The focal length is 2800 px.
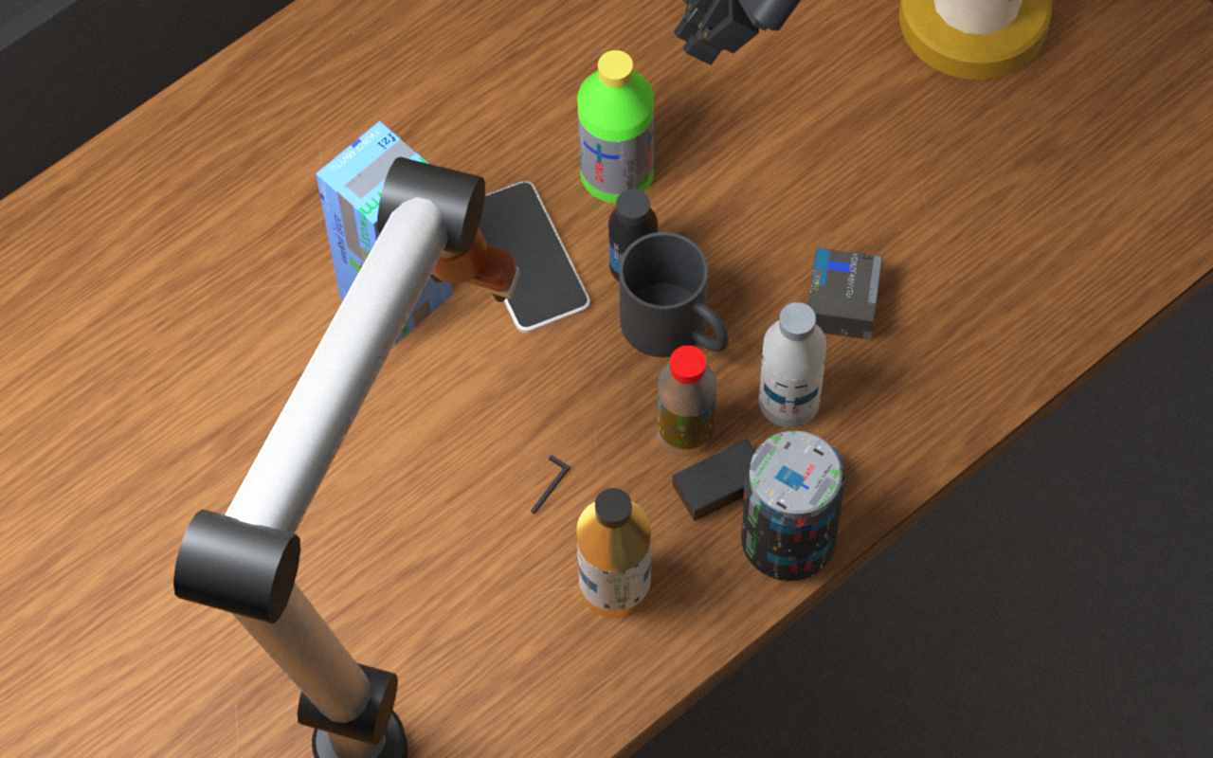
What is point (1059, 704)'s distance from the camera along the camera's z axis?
329.5 cm

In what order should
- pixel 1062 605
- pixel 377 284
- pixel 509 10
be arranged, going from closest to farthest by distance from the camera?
pixel 377 284 → pixel 509 10 → pixel 1062 605

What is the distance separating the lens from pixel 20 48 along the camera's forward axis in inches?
95.84

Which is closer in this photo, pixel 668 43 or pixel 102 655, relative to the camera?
pixel 102 655

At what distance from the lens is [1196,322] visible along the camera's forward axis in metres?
3.53

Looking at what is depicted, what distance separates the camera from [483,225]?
2549mm

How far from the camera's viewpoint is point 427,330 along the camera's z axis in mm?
2508

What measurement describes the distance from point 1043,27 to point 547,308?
54.2 cm

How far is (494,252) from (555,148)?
1.436 feet

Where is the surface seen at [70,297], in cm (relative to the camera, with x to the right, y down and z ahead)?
(-48.4, -7.3, 252.7)

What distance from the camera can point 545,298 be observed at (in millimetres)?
2512

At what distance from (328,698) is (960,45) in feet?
3.02

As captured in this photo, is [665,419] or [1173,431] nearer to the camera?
[665,419]

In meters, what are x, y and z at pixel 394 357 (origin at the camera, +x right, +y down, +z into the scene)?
(-0.189, -0.019, 2.495)

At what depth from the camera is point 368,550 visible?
240.7 cm

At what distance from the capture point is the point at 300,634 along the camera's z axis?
1.91 meters

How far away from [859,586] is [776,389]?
3.302ft

